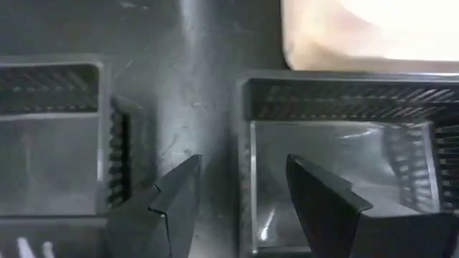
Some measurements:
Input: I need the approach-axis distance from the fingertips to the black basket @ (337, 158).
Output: 5.0cm
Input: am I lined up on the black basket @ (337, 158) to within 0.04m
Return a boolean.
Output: false
